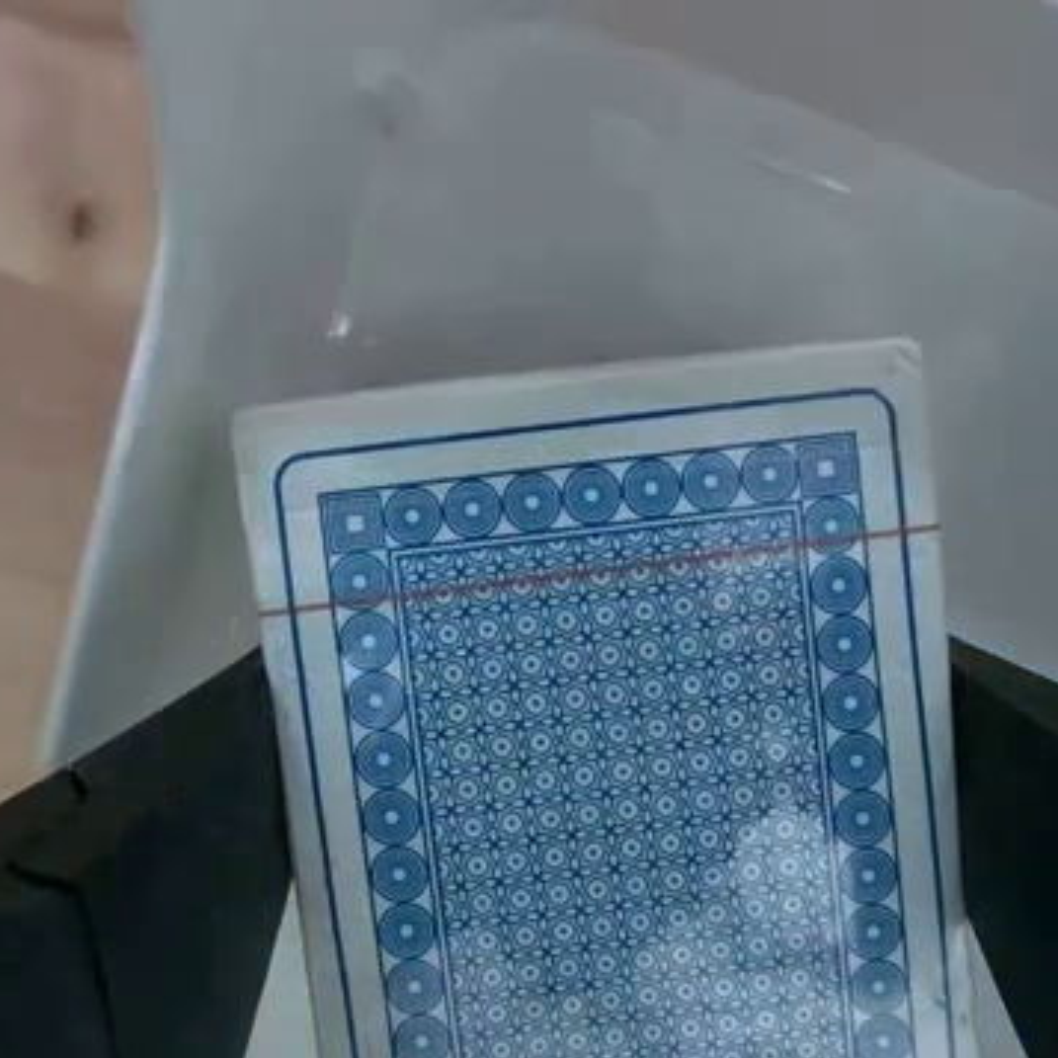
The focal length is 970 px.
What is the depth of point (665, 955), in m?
0.09
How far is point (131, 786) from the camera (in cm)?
7.0
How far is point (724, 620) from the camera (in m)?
0.09
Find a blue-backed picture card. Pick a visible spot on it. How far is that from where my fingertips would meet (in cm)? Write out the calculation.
Where the fingertips would meet: at (631, 690), depth: about 10.9 cm
Blue-backed picture card: at (597, 561), depth: about 8.7 cm
Forward = object depth - fingertip depth = 8.7 - 10.9 = -2.2 cm
Right of the fingertips: about -0.5 cm
Down from the fingertips: about -1.5 cm
Distance = sqrt(forward^2 + right^2 + down^2) = sqrt((-2.2)^2 + (-0.5)^2 + (-1.5)^2) = 2.7 cm
